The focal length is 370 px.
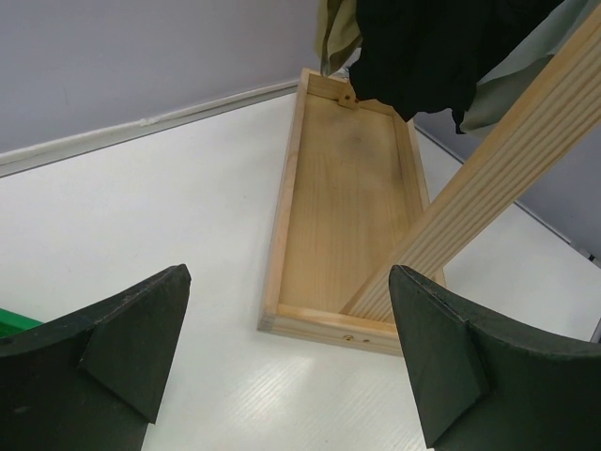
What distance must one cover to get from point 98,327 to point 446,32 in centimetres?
42.2

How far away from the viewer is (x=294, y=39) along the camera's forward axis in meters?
0.754

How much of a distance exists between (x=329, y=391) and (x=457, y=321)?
0.364 m

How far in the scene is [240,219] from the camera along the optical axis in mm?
539

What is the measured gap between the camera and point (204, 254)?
48.7 cm

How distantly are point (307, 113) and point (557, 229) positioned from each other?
0.571 m

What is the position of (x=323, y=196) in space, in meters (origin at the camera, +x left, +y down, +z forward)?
(-0.033, -0.056, 0.603)

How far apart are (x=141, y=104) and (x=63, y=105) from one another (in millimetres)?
119

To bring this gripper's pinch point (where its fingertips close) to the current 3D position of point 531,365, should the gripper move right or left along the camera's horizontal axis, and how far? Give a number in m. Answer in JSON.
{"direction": "right", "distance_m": 0.043}

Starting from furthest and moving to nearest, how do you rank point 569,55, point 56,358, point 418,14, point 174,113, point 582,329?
point 174,113
point 582,329
point 418,14
point 569,55
point 56,358

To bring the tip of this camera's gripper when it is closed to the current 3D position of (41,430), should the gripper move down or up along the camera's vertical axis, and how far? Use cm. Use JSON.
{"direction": "down", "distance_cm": 2.2}

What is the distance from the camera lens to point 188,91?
666 mm

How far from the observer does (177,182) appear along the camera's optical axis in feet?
1.820

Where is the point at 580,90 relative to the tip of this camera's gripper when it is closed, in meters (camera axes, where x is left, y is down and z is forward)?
(-0.161, -0.095, 0.054)

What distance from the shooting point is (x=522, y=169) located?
0.807 feet

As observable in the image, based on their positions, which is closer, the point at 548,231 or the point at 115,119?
the point at 115,119

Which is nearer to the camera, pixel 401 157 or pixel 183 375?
pixel 183 375

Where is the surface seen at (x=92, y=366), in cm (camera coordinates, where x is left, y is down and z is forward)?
(4.8, 3.1, 8.3)

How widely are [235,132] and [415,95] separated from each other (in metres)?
0.339

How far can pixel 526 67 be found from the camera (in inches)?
13.59

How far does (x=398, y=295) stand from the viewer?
0.458 ft

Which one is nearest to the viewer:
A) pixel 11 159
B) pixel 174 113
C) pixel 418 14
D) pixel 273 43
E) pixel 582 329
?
pixel 418 14

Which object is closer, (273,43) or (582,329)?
(582,329)

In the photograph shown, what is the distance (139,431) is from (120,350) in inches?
1.15

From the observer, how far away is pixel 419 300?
0.115 m

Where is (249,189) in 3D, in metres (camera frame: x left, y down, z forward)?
(0.085, -0.065, 0.580)

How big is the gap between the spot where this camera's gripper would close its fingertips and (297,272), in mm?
354
